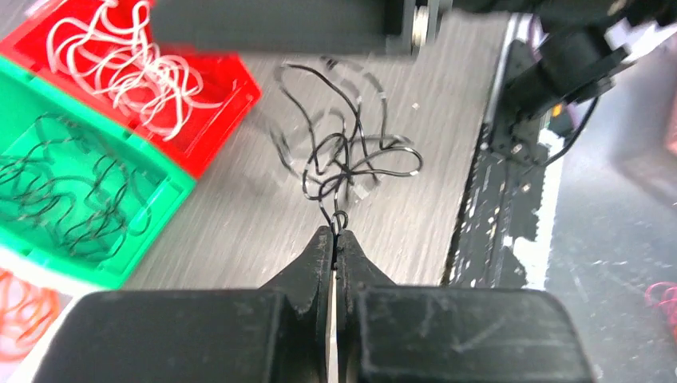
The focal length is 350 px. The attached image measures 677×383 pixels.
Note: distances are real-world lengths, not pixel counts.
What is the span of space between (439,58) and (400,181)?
0.197 meters

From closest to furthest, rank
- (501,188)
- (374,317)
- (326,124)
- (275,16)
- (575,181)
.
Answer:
(374,317) < (275,16) < (326,124) < (501,188) < (575,181)

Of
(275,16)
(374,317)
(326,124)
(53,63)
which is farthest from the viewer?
(326,124)

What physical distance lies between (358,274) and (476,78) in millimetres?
482

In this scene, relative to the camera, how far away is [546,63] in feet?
1.336

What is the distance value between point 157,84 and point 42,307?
0.226 m

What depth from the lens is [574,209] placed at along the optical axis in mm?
478

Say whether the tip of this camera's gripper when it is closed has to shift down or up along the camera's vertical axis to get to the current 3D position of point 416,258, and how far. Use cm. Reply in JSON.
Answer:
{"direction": "down", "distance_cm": 5.9}

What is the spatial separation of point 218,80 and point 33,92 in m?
0.160

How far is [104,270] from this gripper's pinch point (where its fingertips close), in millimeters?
243

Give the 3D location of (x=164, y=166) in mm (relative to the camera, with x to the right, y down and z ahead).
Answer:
(-155, -24, 306)

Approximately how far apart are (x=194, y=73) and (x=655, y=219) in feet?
2.197

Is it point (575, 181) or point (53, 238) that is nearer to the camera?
point (53, 238)

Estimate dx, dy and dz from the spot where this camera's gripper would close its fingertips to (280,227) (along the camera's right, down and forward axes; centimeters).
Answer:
(-6.0, 1.9, 22.7)

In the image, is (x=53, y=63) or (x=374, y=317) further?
(x=53, y=63)

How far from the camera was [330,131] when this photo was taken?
418 mm

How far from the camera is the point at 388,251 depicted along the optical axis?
0.400 metres

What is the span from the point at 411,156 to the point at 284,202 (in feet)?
0.560

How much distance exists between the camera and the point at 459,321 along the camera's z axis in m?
0.033

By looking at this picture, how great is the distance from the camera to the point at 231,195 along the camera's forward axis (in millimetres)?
372

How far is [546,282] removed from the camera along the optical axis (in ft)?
1.441

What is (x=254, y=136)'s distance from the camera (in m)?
0.394

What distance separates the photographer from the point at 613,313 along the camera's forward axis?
17.81 inches

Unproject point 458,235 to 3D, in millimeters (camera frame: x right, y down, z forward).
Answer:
(149, 52, 427)

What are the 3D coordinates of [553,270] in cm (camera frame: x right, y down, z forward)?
(28.1, 10.0, 44.6)

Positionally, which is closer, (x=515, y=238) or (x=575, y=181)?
(x=515, y=238)

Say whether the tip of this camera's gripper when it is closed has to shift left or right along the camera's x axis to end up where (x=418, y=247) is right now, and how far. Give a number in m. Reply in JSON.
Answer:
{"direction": "right", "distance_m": 0.098}
